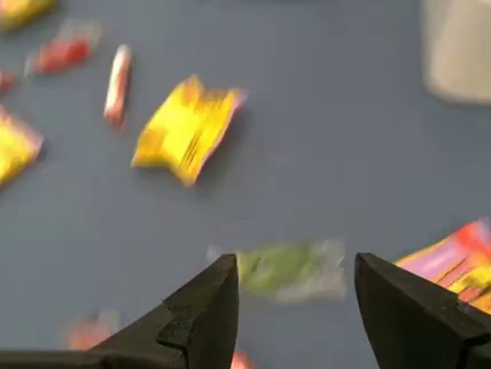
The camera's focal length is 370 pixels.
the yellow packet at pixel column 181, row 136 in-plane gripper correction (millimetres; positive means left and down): (62, -18)
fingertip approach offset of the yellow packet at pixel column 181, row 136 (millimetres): 149
